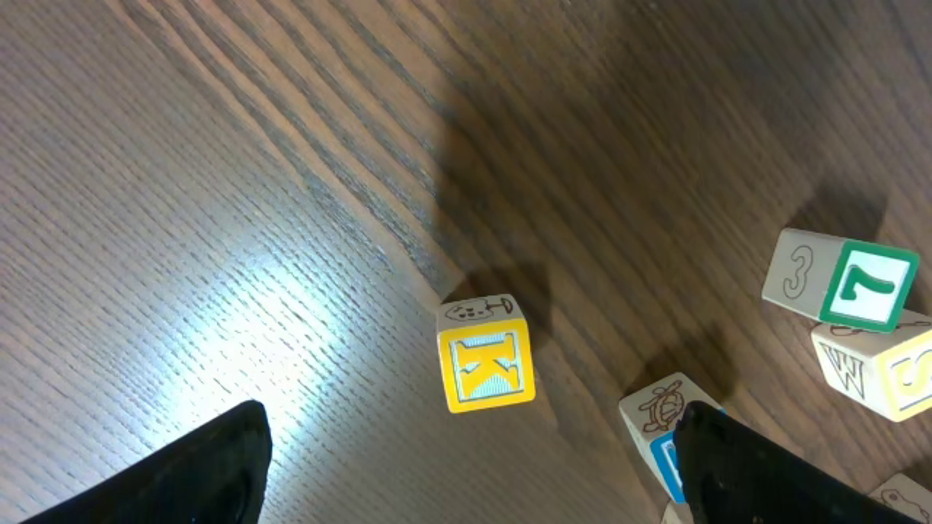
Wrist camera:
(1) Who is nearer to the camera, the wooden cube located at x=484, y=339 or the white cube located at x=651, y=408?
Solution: the wooden cube
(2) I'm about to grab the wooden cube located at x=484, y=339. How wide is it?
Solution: 29 millimetres
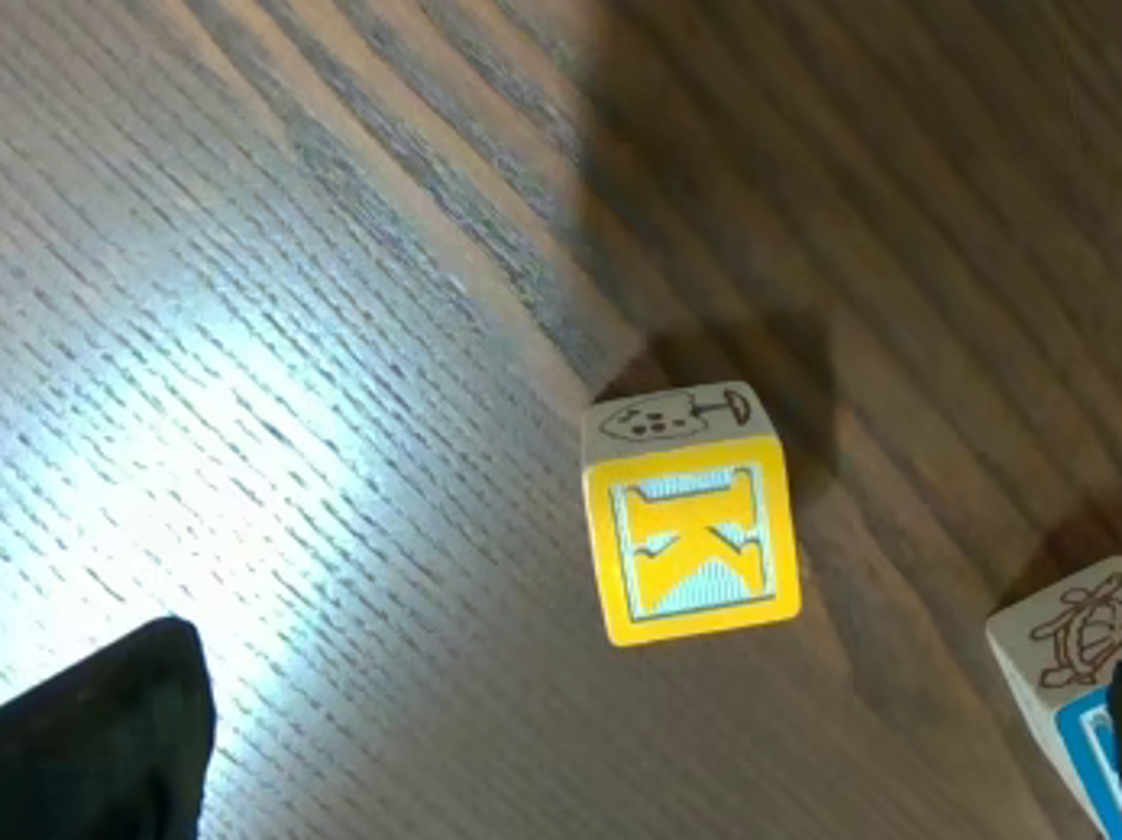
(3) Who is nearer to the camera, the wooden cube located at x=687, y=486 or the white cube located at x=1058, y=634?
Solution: the wooden cube
